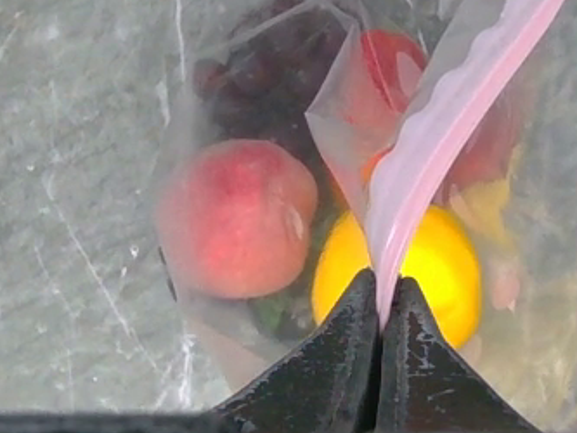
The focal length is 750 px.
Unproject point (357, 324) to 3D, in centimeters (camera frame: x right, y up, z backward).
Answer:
(1.1, -1.6, -11.2)

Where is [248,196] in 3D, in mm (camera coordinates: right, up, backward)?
(-15, 9, -324)

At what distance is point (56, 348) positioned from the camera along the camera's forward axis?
1.486 feet

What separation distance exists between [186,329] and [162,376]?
0.101 ft

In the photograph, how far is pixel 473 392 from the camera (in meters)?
0.085

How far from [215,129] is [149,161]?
4.3cm

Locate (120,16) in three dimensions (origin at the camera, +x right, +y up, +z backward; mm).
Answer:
(-90, 110, -431)

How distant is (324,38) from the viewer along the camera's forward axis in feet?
1.350

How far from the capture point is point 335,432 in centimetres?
7.6

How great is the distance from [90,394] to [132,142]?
0.478 ft

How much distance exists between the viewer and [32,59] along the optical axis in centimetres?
43.7

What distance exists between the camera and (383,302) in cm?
12.4

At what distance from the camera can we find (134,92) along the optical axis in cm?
43.5

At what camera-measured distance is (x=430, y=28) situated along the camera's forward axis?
41.7cm

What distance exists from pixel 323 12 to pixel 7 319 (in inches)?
9.71

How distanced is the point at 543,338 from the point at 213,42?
25.6cm

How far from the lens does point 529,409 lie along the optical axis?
0.434 m
